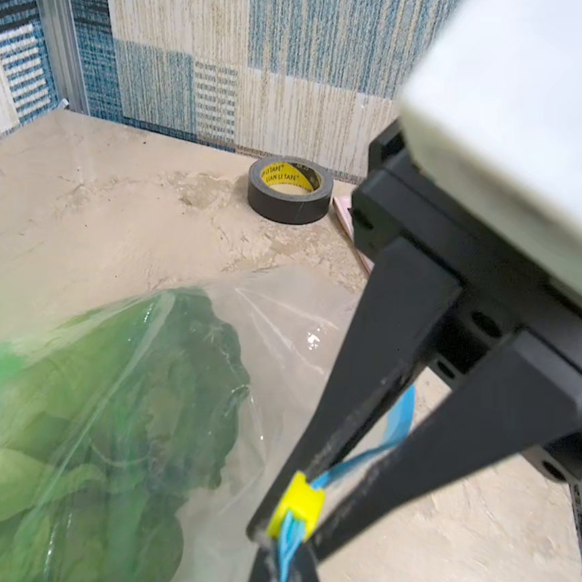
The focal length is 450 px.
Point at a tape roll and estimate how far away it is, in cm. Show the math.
Position in the image: (295, 209)
Edge pixels: (247, 188), (331, 193)
Size in the image = √((331 − 247)² + (193 − 188)²) = 84 px
Physical size ≈ 10.1 cm
Distance = focal length × physical size / size in the image = 450 × 10.1 / 84 = 54.1 cm
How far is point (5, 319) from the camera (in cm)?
39.6
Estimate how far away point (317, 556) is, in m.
0.114
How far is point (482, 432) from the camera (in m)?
0.102
